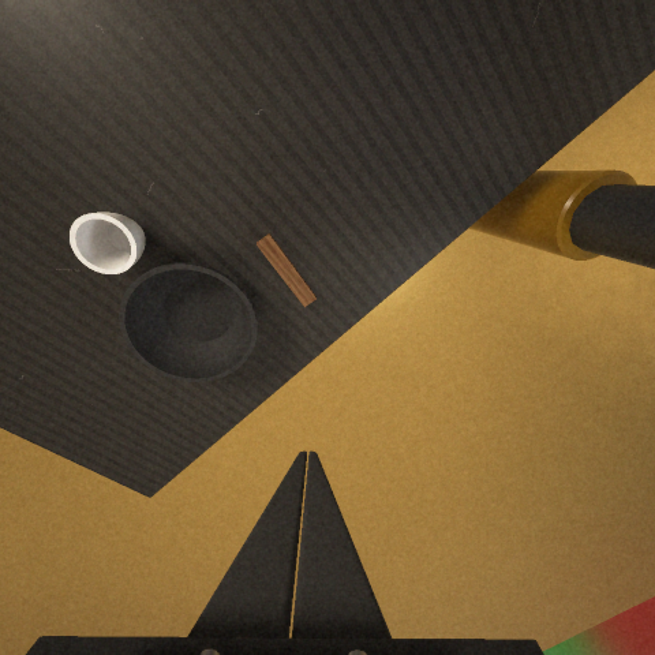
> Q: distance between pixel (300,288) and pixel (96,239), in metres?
0.187 metres
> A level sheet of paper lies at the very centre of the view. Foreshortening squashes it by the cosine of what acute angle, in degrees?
27°
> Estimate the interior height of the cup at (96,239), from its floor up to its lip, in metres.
0.039 metres
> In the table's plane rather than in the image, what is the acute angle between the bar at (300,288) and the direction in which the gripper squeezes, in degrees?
57°
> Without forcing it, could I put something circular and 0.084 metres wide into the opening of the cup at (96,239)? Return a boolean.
false
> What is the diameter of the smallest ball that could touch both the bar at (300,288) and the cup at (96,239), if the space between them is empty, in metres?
0.097 metres
